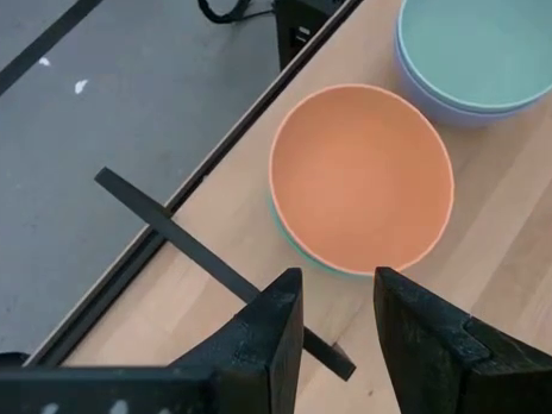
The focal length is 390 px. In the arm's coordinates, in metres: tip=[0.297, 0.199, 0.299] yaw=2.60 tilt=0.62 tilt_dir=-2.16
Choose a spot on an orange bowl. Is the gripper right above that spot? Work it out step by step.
Orange bowl: at (362, 176)
Where the gripper would land: (309, 313)
Error right in the image ≈ 0.044 m
Error up in the image ≈ 0.116 m
Image right, in the arm's axes = (cos(yaw), sin(yaw)) = (cos(2.60), sin(2.60)) = (-0.857, 0.516)
Image up, in the arm's axes = (-sin(yaw), cos(yaw)) = (-0.516, -0.857)
Move = error right × image right + error up × image up = 0.044 × (-0.857, 0.516) + 0.116 × (-0.516, -0.857) = (-0.098, -0.077) m
Target = tip + move = (0.297, 0.199) + (-0.098, -0.077) = (0.199, 0.122) m
Length of the move = √((-0.098)² + (-0.077)²) = 0.125 m
Lined up (within 0.02 m)? 0.125 ≥ 0.02, so no
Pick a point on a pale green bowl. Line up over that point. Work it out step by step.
Pale green bowl: at (487, 46)
Where the gripper would land: (309, 313)
Error right in the image ≈ 0.171 m
Error up in the image ≈ 0.250 m
Image right, in the arm's axes = (cos(yaw), sin(yaw)) = (cos(2.60), sin(2.60)) = (-0.857, 0.516)
Image up, in the arm's axes = (-sin(yaw), cos(yaw)) = (-0.516, -0.857)
Move = error right × image right + error up × image up = 0.171 × (-0.857, 0.516) + 0.250 × (-0.516, -0.857) = (-0.276, -0.126) m
Target = tip + move = (0.297, 0.199) + (-0.276, -0.126) = (0.021, 0.073) m
Length of the move = √((-0.276)² + (-0.126)²) = 0.303 m
Lined up before the move (within 0.02 m)? 0.303 ≥ 0.02, so no
